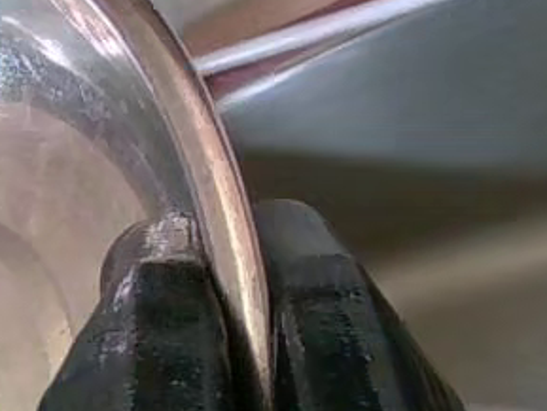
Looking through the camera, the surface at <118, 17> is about 9.1 cm away.
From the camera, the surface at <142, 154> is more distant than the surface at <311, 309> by 3.9 cm.
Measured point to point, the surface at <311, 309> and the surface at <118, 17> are 4.4 cm apart.
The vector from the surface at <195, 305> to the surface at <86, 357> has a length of 1.1 cm.
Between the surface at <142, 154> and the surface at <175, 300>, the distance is 4.3 cm.
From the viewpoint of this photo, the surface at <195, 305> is 7.2 cm away.
